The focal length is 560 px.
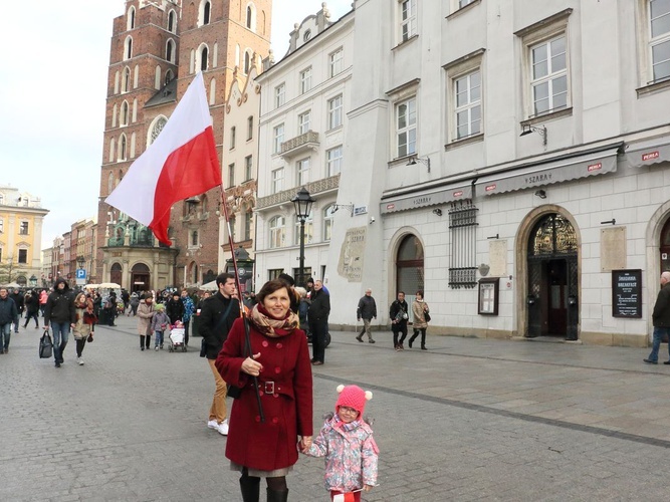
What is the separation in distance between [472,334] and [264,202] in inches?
837

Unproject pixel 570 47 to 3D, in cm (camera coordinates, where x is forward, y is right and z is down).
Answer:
(1573, 665, -576)

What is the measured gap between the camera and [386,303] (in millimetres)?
22245

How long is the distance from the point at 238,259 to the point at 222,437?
729 inches

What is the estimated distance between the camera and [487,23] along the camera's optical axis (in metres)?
18.3

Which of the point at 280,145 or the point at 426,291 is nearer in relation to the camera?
the point at 426,291

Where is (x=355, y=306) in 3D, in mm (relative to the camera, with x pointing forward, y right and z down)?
(21951, 791, 2199)

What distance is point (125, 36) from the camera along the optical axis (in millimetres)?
64439

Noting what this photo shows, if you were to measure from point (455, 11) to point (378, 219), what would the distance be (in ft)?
26.5

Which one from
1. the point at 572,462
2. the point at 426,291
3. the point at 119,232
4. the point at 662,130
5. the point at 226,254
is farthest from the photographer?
the point at 119,232

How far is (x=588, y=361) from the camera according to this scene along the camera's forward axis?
11.2m

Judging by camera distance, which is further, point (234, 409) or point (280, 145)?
point (280, 145)

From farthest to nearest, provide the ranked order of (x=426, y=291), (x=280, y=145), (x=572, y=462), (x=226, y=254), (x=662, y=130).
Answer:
(x=226, y=254) → (x=280, y=145) → (x=426, y=291) → (x=662, y=130) → (x=572, y=462)

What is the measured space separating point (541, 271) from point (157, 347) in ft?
38.1

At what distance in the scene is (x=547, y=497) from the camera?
3.92 meters

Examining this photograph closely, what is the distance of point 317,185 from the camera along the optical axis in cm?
3133

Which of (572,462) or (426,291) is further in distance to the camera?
(426,291)

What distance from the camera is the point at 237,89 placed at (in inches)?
1759

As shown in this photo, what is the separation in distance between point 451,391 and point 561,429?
246 cm

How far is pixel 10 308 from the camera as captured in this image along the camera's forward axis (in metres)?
14.5

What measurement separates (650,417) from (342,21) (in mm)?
27639

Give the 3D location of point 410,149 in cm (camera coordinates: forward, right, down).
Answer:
(2159, 292, -396)

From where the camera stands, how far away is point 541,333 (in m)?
16.7
